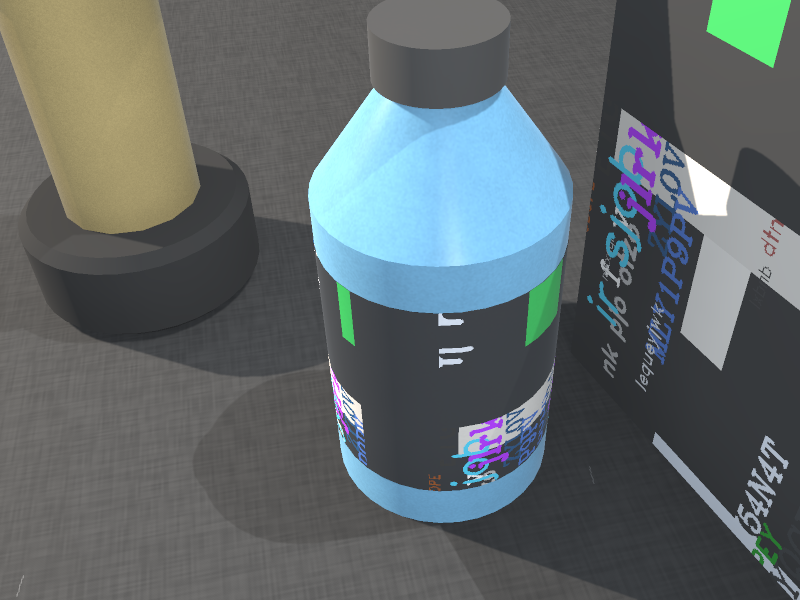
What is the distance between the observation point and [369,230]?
0.19 metres

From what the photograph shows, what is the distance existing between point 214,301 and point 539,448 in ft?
0.43

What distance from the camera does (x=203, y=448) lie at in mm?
270

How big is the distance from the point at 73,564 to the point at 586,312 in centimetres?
16.9

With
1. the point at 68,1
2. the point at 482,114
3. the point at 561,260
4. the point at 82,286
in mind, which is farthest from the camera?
the point at 82,286

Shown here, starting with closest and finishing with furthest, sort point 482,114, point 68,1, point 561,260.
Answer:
point 482,114 < point 561,260 < point 68,1

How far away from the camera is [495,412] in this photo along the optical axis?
0.22 meters

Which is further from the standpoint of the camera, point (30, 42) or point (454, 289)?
point (30, 42)

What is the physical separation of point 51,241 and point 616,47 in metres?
0.20

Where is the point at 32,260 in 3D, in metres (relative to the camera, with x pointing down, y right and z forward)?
(-0.014, -0.127, 0.299)

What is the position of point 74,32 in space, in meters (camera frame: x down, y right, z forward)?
(-0.077, -0.094, 0.250)

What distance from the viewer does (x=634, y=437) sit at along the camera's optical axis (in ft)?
0.87

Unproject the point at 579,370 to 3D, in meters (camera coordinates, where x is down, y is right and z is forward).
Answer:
(0.024, 0.060, 0.289)

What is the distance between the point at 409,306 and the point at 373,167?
3.2 cm

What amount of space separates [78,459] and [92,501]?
18 millimetres

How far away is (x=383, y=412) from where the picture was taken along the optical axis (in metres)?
0.22

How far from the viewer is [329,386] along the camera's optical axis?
287 millimetres

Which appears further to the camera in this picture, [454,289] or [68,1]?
[68,1]

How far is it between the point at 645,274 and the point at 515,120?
0.07 metres

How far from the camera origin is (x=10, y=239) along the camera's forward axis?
1.168 feet

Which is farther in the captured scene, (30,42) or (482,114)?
(30,42)

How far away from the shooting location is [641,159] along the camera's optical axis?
0.735 ft

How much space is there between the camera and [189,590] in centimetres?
23.3
